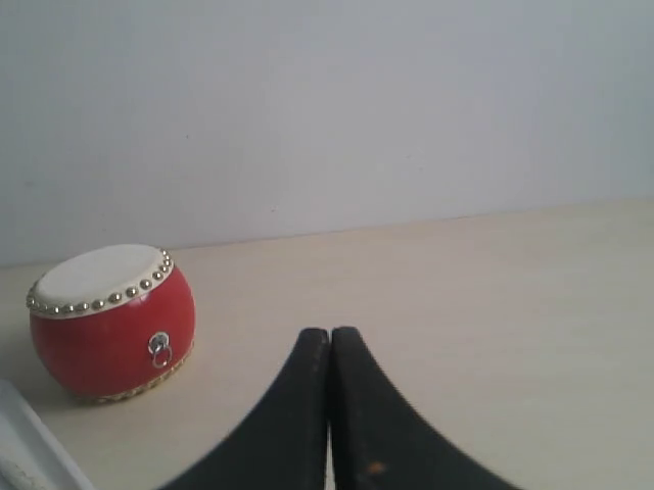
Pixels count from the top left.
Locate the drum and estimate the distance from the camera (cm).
(112, 327), 41.2cm
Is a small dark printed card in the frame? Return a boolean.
False
